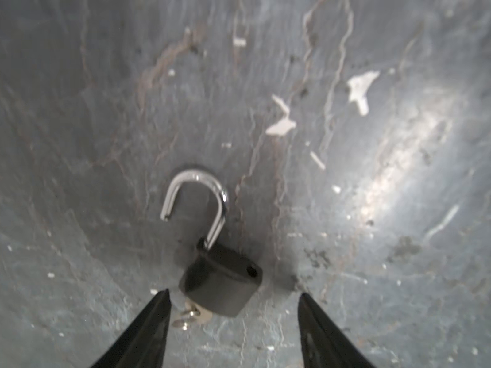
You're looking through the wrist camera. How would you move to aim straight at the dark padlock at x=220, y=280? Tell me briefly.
That's 0.2 in left and 0.5 in up.
